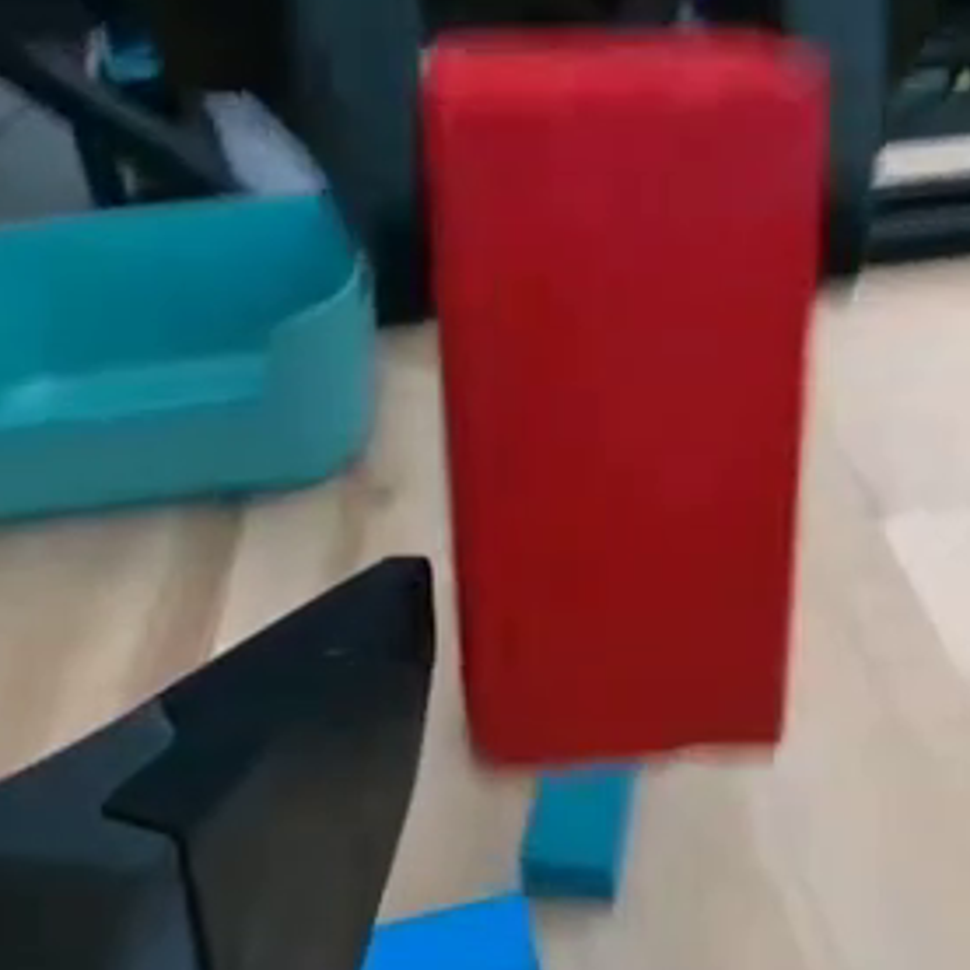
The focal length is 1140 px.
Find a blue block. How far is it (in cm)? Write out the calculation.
Pixel: (579, 817)
Opposite edges: (530, 822), (623, 838)
Apparent size = sqrt((623 - 530)^2 + (838 - 822)^2) = 94 px
True size ≈ 2.4 cm
Distance = focal length * true size / apparent size = 1140 * 2.4 / 94 = 29.1 cm
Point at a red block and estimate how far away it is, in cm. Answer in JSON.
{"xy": [625, 148], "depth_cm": 8.4}
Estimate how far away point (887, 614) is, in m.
0.371
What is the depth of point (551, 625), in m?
0.096
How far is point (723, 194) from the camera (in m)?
0.086
